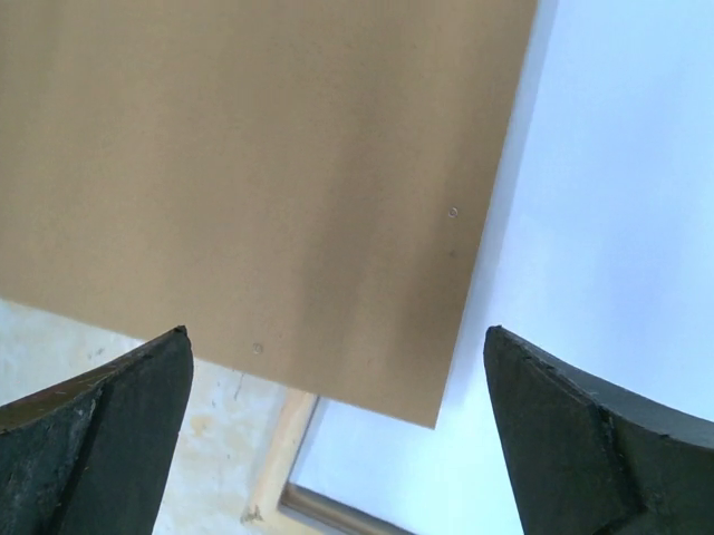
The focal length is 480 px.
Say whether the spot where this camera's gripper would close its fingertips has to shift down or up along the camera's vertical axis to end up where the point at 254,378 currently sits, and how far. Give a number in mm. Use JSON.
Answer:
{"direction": "down", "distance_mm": 38}

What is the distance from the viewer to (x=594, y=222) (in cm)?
22.2

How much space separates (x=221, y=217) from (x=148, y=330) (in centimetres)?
7.7

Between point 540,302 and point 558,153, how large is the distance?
0.228ft

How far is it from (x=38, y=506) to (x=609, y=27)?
0.842 ft

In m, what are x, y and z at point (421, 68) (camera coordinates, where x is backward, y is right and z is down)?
(-0.227, 0.030, -0.094)

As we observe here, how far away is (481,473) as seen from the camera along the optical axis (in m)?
0.242

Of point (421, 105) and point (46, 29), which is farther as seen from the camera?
point (46, 29)

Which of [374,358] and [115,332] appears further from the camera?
[115,332]

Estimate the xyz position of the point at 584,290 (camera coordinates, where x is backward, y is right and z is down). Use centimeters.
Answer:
(-22.5, 10.6, 1.1)

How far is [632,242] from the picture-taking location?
8.67 inches

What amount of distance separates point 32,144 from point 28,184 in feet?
0.074

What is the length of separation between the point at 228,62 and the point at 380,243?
120 mm

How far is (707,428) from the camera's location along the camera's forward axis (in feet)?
0.250

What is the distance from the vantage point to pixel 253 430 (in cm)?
26.0

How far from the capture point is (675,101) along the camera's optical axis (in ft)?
0.694

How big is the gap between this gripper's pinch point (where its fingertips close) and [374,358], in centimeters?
10.0

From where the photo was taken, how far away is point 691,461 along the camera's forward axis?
0.060 m

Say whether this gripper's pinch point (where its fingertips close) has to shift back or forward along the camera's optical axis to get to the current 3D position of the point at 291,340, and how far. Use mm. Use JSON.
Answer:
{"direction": "forward", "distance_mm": 102}

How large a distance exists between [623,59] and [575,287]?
103mm

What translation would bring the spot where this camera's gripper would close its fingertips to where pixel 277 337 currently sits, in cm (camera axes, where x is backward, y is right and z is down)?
(-10.4, -3.6, 1.5)

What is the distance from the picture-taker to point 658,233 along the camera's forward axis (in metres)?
0.218

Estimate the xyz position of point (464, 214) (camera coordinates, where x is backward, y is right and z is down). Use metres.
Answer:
(-0.230, 0.051, -0.025)

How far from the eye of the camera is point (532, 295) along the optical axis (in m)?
0.230

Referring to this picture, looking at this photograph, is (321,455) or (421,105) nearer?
(421,105)
